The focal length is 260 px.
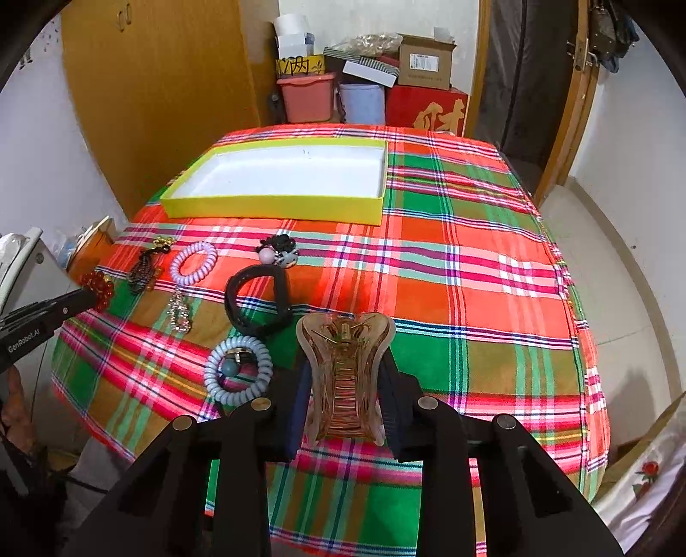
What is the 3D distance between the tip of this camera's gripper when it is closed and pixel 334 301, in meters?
0.083

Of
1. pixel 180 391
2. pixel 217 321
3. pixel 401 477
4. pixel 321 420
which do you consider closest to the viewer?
pixel 321 420

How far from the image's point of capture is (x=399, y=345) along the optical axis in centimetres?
18.3

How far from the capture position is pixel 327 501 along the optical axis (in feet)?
0.389

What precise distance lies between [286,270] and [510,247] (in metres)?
0.228

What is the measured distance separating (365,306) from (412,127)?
3.894 ft

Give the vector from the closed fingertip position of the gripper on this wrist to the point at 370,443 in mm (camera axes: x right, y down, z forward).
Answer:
(17, 60, 13)

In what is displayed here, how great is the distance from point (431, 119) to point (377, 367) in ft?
4.224

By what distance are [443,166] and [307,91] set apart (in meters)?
0.795

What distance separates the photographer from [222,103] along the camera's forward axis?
633 mm

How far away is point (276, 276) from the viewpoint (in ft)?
0.683

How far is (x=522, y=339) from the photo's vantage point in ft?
0.577

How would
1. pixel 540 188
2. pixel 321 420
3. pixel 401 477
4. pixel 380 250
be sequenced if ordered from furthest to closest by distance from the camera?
pixel 540 188, pixel 380 250, pixel 401 477, pixel 321 420

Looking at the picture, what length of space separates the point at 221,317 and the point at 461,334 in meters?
0.193

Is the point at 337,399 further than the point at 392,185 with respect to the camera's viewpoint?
No

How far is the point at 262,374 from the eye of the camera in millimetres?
159

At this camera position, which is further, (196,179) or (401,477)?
(196,179)

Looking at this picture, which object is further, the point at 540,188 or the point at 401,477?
the point at 540,188

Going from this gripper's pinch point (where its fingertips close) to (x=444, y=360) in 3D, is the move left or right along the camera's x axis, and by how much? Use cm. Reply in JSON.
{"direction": "right", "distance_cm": 7.3}

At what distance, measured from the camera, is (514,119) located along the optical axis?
48.84 inches

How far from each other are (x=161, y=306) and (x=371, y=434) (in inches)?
8.63

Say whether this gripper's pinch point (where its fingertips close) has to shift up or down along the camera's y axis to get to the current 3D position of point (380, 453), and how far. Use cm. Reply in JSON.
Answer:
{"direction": "down", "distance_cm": 6.5}

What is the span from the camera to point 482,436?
0.060 meters

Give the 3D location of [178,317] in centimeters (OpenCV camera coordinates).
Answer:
(-14.6, 2.6, 20.2)

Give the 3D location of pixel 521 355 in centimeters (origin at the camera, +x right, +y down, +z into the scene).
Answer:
(14.2, 5.4, 16.8)

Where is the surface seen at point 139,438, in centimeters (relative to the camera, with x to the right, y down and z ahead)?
(-15.8, 11.8, 13.4)

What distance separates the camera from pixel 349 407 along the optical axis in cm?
10.6
